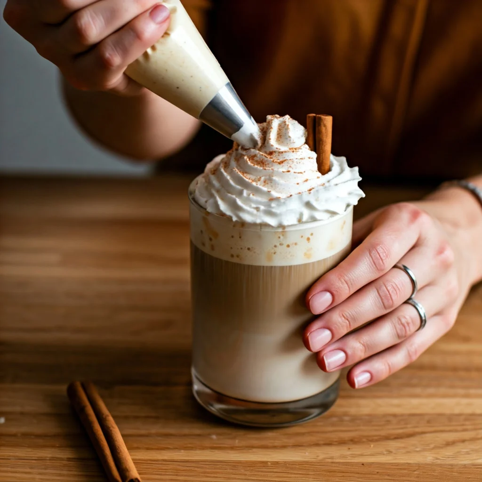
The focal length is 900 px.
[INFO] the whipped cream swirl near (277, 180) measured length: 9 cm
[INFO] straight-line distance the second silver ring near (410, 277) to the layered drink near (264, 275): 10 cm
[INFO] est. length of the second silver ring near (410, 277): 2 cm
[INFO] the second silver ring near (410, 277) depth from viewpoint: 52 cm
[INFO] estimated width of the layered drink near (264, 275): 8 cm
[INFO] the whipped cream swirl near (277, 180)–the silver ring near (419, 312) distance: 13 cm
